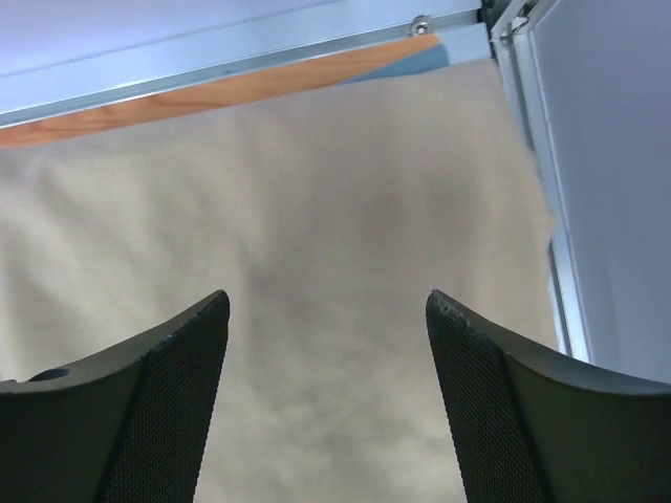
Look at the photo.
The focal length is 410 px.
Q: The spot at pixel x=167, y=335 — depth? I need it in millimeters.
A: Roughly 102 millimeters.
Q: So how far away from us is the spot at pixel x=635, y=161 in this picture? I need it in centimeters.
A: Roughly 17.1 centimeters.
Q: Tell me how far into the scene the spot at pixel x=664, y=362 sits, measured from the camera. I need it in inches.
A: Roughly 7.0 inches.
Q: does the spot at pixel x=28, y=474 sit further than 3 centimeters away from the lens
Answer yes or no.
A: Yes.
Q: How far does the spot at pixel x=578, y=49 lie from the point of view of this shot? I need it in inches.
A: Roughly 7.7 inches.
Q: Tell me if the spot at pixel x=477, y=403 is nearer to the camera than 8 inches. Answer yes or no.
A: Yes.
